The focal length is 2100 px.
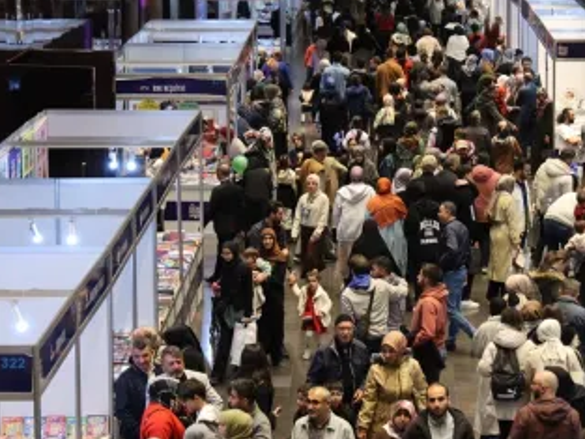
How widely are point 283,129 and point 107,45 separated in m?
12.3

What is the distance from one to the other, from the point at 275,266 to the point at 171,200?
9.68 feet

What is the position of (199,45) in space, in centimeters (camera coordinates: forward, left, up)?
(2565, 114, 212)

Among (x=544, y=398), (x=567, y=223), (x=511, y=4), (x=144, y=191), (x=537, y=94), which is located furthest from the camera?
(x=511, y=4)

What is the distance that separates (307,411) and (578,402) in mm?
1838

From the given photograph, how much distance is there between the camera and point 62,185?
15166mm

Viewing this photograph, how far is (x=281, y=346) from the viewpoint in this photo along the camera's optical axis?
17.2 m

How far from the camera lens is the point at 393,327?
1459 cm

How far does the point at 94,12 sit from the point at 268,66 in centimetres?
881

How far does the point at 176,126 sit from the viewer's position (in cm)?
1807

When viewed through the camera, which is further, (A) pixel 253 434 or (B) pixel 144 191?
(B) pixel 144 191

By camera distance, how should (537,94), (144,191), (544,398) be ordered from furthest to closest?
(537,94) > (144,191) > (544,398)

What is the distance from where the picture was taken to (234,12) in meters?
35.8

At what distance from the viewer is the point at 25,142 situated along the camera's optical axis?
16739mm

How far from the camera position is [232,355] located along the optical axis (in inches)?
609

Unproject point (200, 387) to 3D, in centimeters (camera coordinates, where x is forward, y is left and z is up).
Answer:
(1164, 50, -93)

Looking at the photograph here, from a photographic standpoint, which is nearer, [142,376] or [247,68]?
[142,376]

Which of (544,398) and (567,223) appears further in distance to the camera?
(567,223)

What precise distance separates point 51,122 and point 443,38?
18.7 m

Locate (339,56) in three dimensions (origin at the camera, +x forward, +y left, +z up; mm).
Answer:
(27439, -609, 2124)

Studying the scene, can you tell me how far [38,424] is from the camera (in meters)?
9.96

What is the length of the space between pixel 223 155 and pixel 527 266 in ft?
13.7

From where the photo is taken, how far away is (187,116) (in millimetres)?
18256
